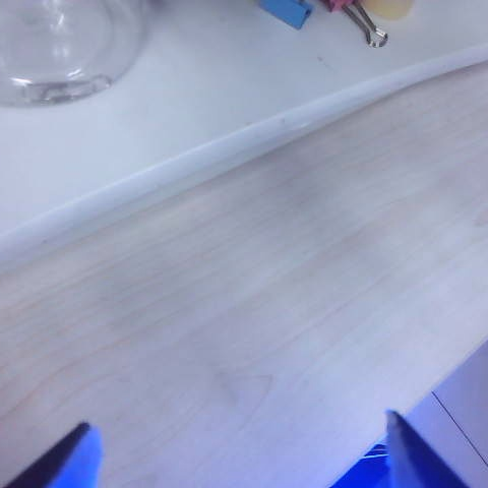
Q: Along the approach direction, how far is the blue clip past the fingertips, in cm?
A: 21.6 cm
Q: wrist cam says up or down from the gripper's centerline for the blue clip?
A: up
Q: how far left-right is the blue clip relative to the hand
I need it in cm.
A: 1.2 cm right
